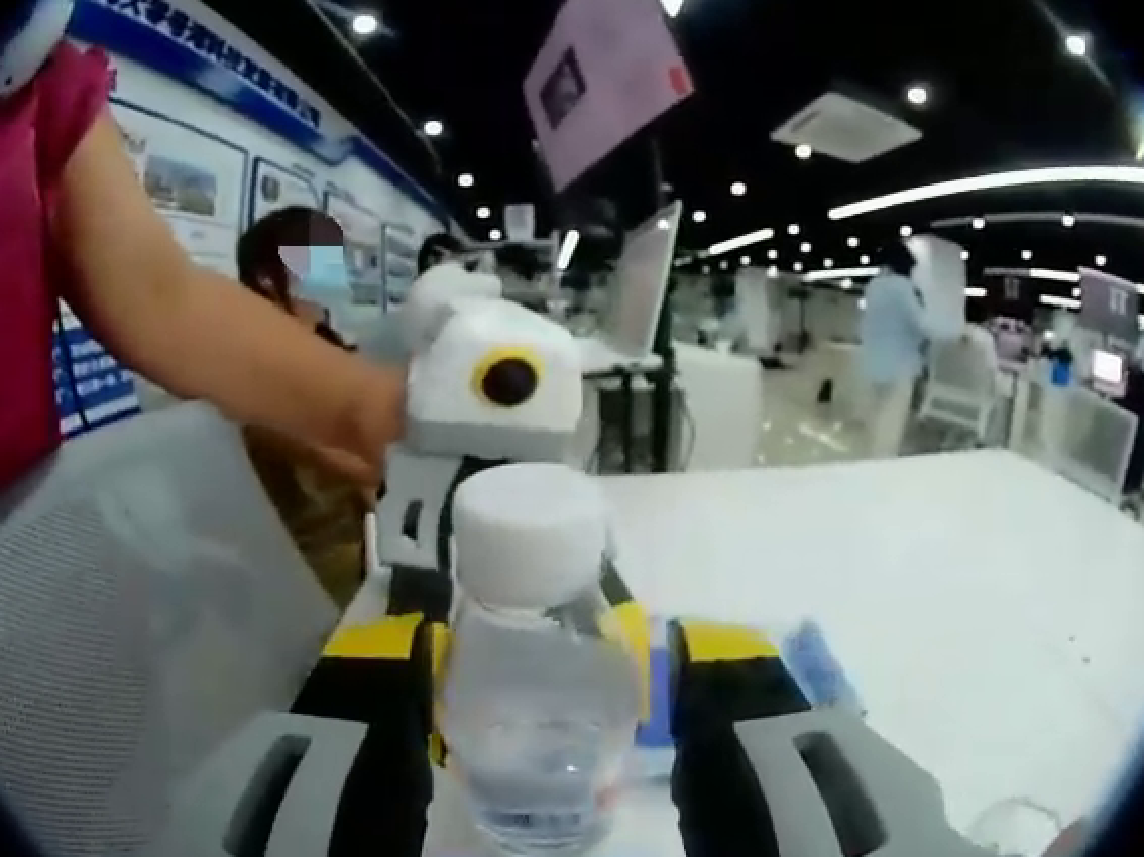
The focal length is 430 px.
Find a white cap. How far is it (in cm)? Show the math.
Pixel: (529, 523)
Endpoints: (454, 536), (608, 536)
Apparent size = 608 − 454 = 154 px
True size ≈ 3.1 cm
Distance from the camera = focal length × true size ÷ apparent size = 430 × 3.1 ÷ 154 = 8.7 cm
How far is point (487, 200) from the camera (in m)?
4.37
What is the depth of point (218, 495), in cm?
22.2
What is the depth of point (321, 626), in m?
0.26
